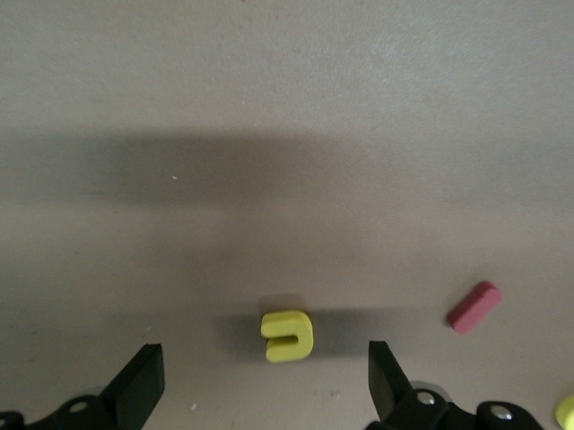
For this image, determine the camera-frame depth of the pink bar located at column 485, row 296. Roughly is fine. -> 0.16 m
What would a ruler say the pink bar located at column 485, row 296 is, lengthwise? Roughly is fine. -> 0.03 m
